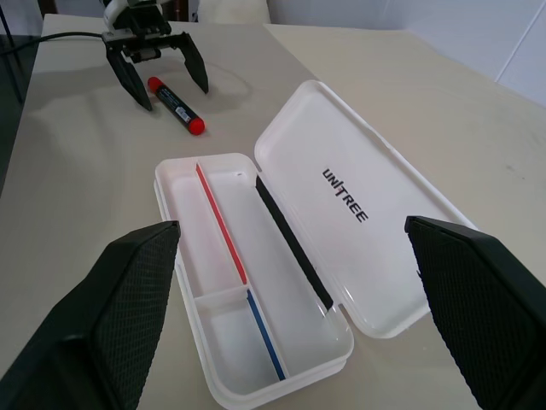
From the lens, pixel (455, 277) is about 8 cm away.
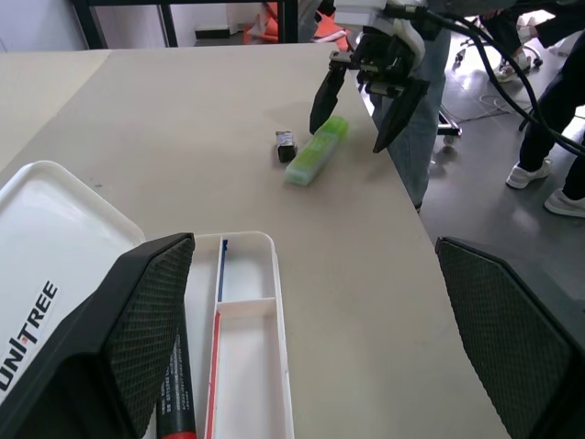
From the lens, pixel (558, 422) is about 6 cm away.
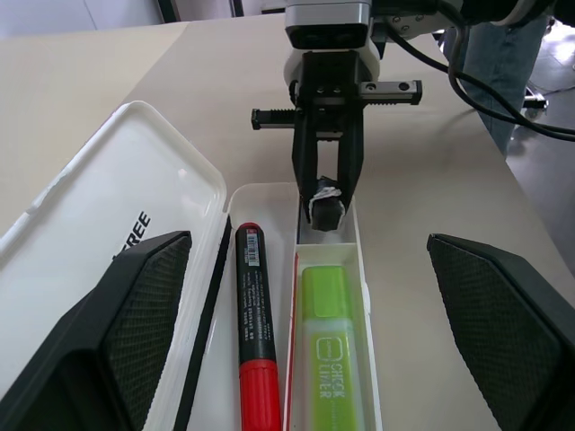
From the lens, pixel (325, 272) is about 20 cm away.
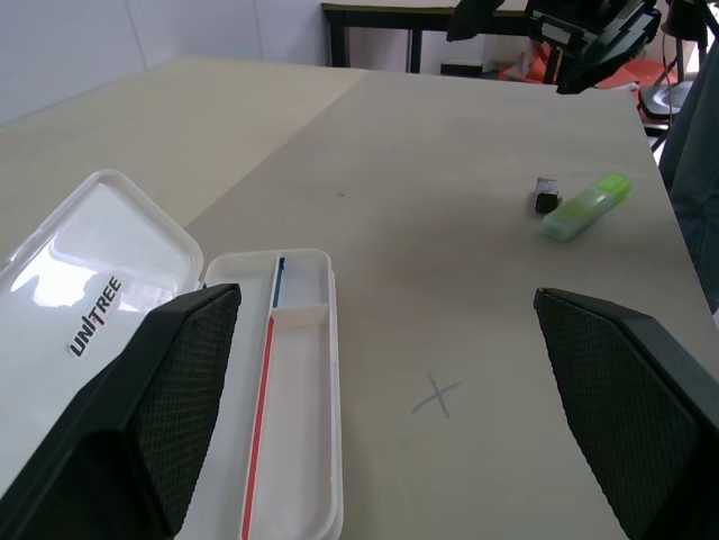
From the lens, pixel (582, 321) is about 8 cm away.
